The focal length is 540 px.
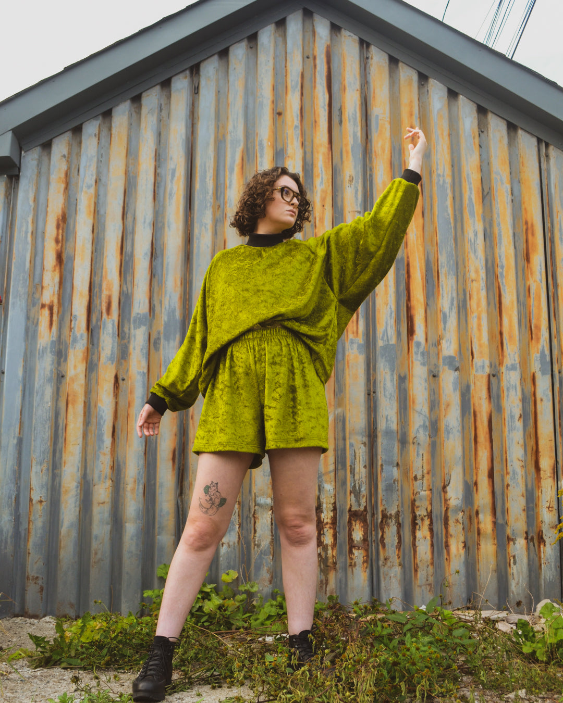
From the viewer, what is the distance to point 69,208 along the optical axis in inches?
133

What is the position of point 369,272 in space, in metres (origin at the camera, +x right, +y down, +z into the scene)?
(0.37, -0.33, 2.24)

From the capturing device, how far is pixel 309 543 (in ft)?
6.72

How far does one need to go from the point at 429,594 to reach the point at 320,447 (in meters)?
1.58

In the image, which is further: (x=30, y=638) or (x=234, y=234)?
(x=234, y=234)

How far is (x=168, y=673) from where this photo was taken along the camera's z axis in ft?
6.02

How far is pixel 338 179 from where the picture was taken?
3.42 m

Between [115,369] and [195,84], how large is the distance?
6.28ft

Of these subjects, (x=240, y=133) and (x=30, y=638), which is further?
(x=240, y=133)

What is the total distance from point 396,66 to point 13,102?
94.8 inches

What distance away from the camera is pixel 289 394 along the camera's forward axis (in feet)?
6.70

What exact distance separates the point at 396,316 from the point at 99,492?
204cm

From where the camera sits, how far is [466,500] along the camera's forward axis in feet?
10.4

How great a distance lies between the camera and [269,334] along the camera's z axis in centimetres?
210

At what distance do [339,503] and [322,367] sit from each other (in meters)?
1.26

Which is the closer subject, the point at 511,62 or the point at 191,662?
the point at 191,662

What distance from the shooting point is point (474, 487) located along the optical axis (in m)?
3.17

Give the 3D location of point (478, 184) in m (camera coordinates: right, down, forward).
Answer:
(1.25, -1.07, 3.44)

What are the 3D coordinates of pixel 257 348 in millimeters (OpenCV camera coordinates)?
(-93, -13, 2086)

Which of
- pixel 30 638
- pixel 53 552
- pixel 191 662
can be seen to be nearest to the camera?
pixel 191 662

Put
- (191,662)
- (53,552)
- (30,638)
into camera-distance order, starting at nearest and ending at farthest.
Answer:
(191,662)
(30,638)
(53,552)

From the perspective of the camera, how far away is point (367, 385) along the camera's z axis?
3.24 meters

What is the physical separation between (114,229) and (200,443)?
1.86 metres
